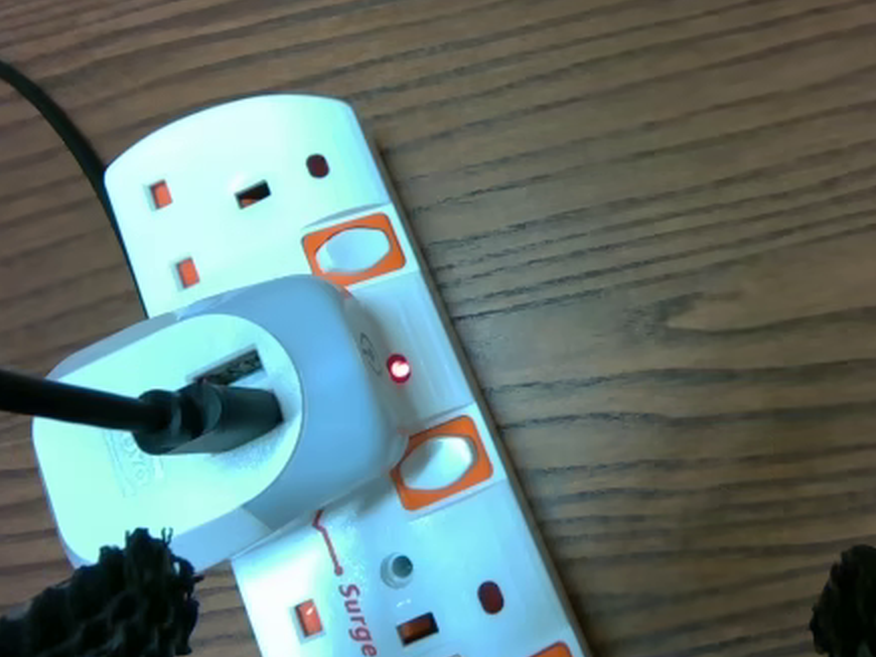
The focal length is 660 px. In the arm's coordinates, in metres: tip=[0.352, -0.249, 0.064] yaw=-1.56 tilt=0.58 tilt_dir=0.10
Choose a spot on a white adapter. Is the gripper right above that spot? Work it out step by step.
White adapter: at (224, 498)
Where the gripper would land: (534, 527)
Gap right in the image ≈ -0.052 m
Gap up in the image ≈ 0.010 m
Image right, in the arm's axes = (cos(yaw), sin(yaw)) = (cos(-1.56), sin(-1.56)) = (0.011, -1.000)
Image up, in the arm's axes = (-sin(yaw), cos(yaw)) = (1.000, 0.011)
Move = gap right × image right + gap up × image up = -0.052 × (0.011, -1.000) + 0.010 × (1.000, 0.011) = (0.009, 0.052) m
New position = tip + move = (0.352, -0.249) + (0.009, 0.052) = (0.361, -0.197) m
Distance to move = √(0.009² + 0.052²) = 0.053 m
Lined up (within 0.02 m)? 0.053 ≥ 0.02, so no
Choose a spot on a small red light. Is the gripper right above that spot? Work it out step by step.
Small red light: at (401, 371)
Where the gripper would land: (534, 527)
Gap right in the image ≈ -0.031 m
Gap up in the image ≈ 0.035 m
Image right, in the arm's axes = (cos(yaw), sin(yaw)) = (cos(-1.56), sin(-1.56)) = (0.011, -1.000)
Image up, in the arm's axes = (-sin(yaw), cos(yaw)) = (1.000, 0.011)
Move = gap right × image right + gap up × image up = -0.031 × (0.011, -1.000) + 0.035 × (1.000, 0.011) = (0.035, 0.031) m
New position = tip + move = (0.352, -0.249) + (0.035, 0.031) = (0.387, -0.218) m
Distance to move = √(0.035² + 0.031²) = 0.047 m
Lined up (within 0.02 m)? 0.047 ≥ 0.02, so no
